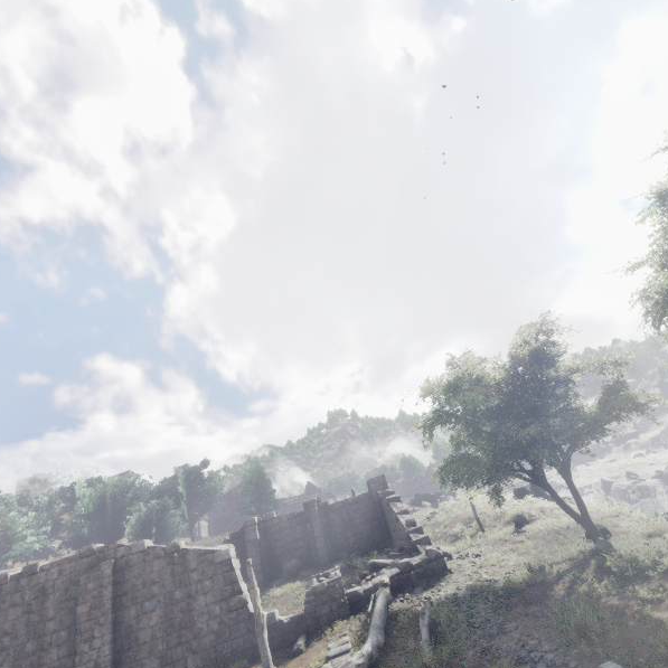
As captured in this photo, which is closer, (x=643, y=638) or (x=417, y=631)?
(x=643, y=638)

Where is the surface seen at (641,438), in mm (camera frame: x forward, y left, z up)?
(66577, -58405, -20003)

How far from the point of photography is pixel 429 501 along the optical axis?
4557 cm

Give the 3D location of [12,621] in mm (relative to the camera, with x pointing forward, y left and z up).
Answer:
(14921, 13130, -11837)

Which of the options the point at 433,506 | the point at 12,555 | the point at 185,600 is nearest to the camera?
the point at 185,600

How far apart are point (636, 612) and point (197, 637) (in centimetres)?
1545

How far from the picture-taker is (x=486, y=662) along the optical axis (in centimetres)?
955

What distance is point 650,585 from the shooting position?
10076 mm

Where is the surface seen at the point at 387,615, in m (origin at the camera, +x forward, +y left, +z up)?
(13.67, -2.08, -10.88)

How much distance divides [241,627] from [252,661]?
4.06 ft

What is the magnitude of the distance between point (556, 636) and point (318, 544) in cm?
1723

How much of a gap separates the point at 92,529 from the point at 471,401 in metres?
54.2

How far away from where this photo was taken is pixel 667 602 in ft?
30.0

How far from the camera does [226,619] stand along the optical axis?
49.2 ft

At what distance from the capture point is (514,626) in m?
10.6

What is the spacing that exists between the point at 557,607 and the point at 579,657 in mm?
2580

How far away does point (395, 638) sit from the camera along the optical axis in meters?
12.2

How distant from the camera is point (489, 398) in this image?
14639 millimetres

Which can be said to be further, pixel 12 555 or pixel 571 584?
pixel 12 555

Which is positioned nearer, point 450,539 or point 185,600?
point 185,600

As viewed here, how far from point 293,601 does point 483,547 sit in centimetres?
1054

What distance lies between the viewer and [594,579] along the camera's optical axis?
11340 mm

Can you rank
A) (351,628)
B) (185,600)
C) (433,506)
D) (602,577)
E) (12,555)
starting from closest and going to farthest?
(602,577), (351,628), (185,600), (433,506), (12,555)
